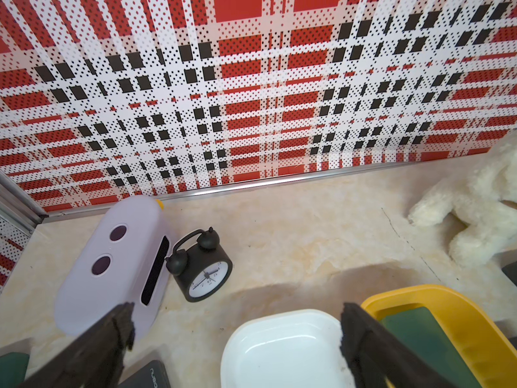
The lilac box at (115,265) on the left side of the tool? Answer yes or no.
Yes.
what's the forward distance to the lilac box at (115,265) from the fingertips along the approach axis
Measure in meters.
0.159 m more.
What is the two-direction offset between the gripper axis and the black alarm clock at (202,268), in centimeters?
It's 4.6 cm to the left and 14.6 cm down.
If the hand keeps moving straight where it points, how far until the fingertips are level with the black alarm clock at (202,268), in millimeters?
170 mm or so.
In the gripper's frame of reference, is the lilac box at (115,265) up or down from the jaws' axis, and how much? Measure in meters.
The TCP, moving up or down in the gripper frame to center on the lilac box at (115,265), needs to go 0.128 m down.
